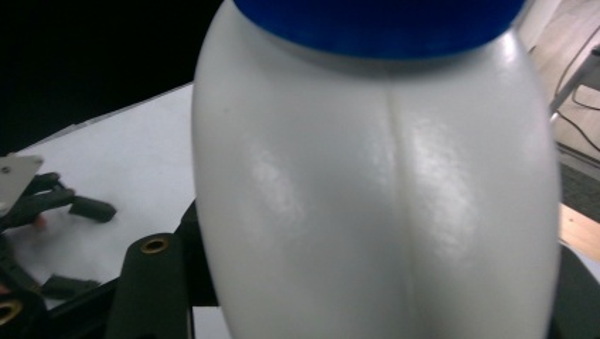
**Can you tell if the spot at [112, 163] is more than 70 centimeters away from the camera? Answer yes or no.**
No

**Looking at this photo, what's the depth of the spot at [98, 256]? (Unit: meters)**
0.316

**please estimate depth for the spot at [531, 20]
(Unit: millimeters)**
1539

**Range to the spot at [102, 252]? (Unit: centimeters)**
31.9

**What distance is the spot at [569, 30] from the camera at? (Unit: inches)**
85.8

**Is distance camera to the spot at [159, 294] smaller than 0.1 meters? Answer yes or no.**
Yes

